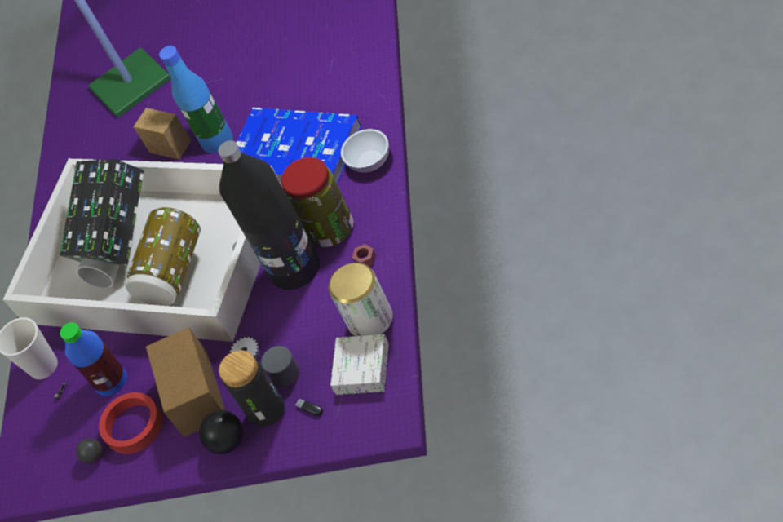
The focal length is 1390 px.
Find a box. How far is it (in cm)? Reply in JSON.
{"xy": [162, 133], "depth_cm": 244.5}
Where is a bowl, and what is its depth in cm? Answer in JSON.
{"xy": [365, 150], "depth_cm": 238.8}
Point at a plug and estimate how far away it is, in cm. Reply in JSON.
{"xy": [309, 407], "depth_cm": 210.8}
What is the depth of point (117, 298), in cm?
234.7
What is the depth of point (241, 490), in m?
3.135
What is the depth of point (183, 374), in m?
2.118
